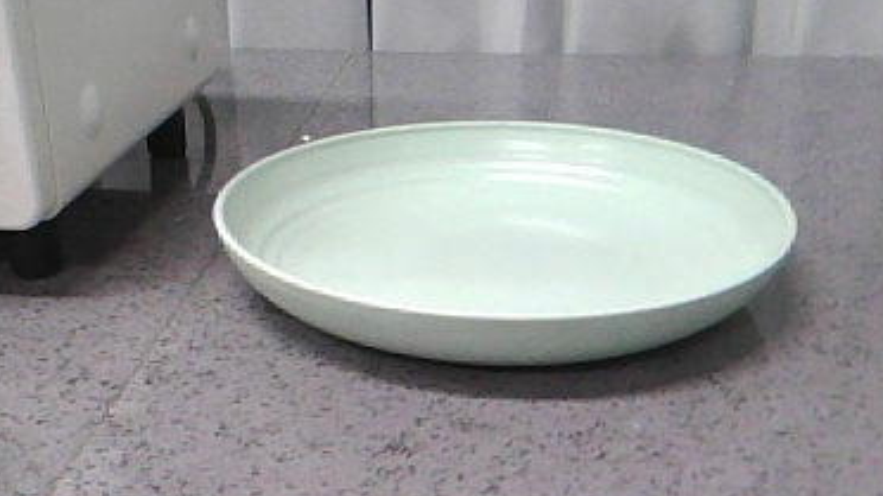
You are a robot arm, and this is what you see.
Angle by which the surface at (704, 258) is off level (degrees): 20
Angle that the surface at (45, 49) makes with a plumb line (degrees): 0
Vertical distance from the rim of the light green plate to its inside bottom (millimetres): 24
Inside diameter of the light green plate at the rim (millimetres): 186
